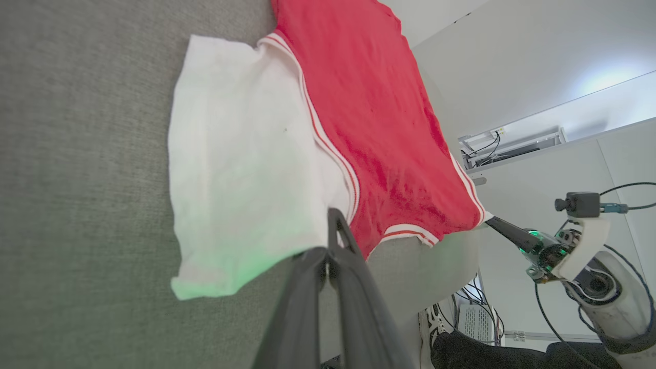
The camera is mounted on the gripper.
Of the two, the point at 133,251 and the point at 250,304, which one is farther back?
The point at 250,304
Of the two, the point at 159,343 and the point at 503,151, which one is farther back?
The point at 503,151
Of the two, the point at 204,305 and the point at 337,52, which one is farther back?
The point at 337,52
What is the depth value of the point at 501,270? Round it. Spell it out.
One hundred twelve centimetres
